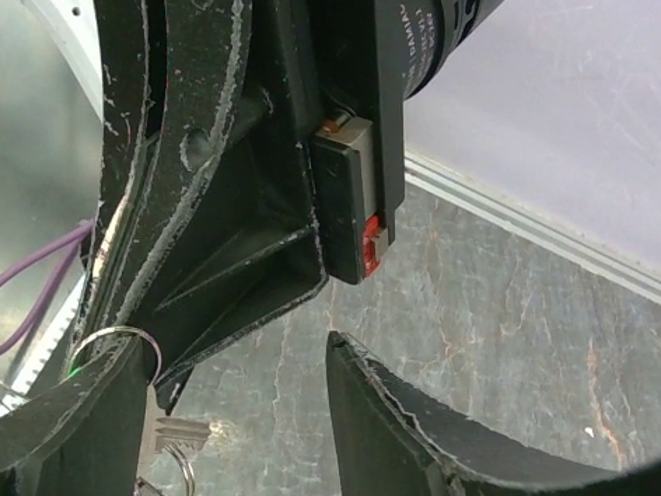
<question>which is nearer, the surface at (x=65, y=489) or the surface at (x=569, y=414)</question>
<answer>The surface at (x=65, y=489).</answer>
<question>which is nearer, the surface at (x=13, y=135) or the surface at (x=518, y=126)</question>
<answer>The surface at (x=13, y=135).</answer>
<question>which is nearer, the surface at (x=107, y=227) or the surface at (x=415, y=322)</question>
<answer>The surface at (x=107, y=227).</answer>
